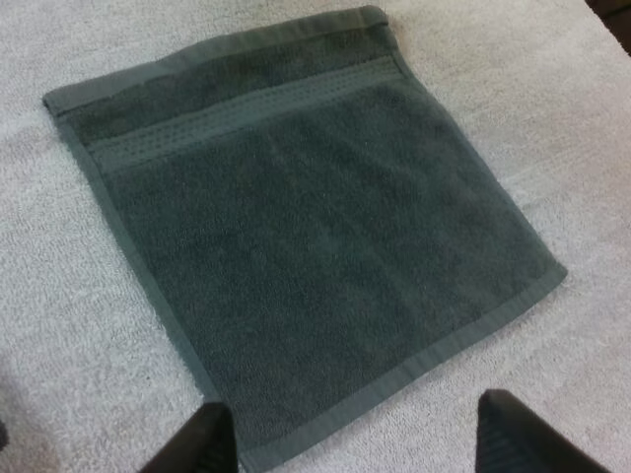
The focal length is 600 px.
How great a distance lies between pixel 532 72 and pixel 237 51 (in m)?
0.27

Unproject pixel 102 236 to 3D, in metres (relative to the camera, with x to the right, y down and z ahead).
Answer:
(-0.140, -0.006, 0.373)

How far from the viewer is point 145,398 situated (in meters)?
0.35

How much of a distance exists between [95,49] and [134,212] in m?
0.13

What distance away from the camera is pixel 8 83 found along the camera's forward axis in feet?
1.29

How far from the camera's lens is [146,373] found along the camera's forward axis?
351mm

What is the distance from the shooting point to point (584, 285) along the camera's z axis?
473 millimetres

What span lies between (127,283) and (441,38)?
341mm

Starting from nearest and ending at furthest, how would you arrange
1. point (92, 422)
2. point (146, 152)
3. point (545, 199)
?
point (92, 422)
point (146, 152)
point (545, 199)

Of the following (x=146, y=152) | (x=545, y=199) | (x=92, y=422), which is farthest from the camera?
(x=545, y=199)

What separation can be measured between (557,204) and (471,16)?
0.19m

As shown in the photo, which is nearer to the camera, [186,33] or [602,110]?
[186,33]

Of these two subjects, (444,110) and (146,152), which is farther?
(444,110)

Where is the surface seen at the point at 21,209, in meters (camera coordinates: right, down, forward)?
(-0.185, -0.023, 0.365)

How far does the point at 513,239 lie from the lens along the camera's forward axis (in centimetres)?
46.9

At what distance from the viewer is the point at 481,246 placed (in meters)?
0.46

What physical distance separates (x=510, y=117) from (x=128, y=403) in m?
0.38

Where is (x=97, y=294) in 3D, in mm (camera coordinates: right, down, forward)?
(-137, 28, 359)

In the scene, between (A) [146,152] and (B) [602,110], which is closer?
(A) [146,152]

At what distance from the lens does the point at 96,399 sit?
33.8cm

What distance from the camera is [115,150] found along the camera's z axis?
15.65 inches

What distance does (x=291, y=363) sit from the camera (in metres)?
0.38

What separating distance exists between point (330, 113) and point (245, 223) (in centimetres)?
11.8
